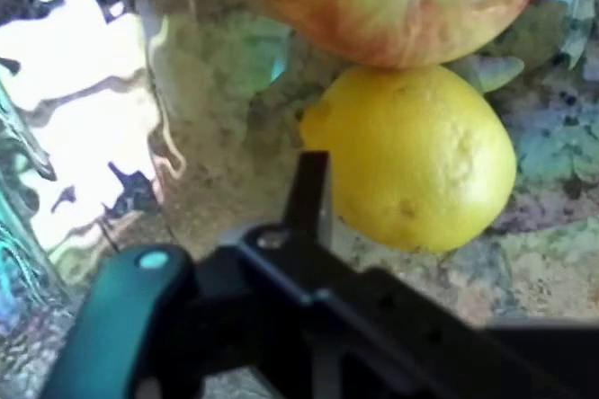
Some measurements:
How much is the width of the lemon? 0.06 metres
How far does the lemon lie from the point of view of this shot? 0.18 metres
